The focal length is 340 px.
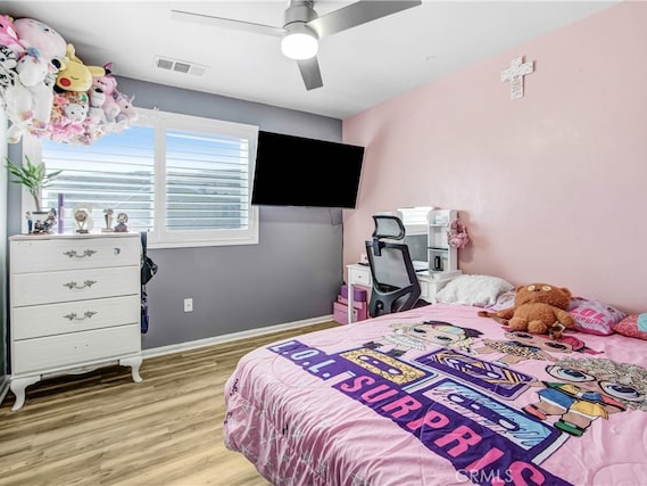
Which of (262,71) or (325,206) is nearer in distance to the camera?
(262,71)

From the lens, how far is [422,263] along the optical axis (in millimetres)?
3220

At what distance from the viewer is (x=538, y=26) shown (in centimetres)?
232

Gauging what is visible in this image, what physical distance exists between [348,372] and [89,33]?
2667 millimetres

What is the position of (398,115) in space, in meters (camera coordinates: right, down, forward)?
(0.76, -1.29, 3.53)

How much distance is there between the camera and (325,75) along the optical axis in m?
2.97

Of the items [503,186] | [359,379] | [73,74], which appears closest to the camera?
[359,379]

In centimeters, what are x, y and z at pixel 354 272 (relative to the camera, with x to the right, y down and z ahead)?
(31, 30, 353)

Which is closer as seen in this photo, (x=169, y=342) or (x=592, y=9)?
(x=592, y=9)

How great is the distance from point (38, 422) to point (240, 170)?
2509 millimetres

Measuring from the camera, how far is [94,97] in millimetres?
2297

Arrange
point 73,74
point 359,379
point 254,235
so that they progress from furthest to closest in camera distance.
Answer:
point 254,235 → point 73,74 → point 359,379

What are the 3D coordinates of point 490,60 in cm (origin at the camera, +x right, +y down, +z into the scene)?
(129, -141, 272)

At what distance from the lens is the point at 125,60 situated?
8.53 feet

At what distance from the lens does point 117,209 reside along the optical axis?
289 cm

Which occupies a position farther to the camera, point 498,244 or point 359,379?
point 498,244

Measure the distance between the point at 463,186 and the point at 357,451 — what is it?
2.53m

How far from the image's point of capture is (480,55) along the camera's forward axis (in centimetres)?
269

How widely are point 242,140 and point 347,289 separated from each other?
6.68 ft

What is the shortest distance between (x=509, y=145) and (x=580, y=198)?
0.63 m

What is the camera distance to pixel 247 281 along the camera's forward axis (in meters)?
3.56

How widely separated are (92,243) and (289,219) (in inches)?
76.5

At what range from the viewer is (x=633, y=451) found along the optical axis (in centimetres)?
94
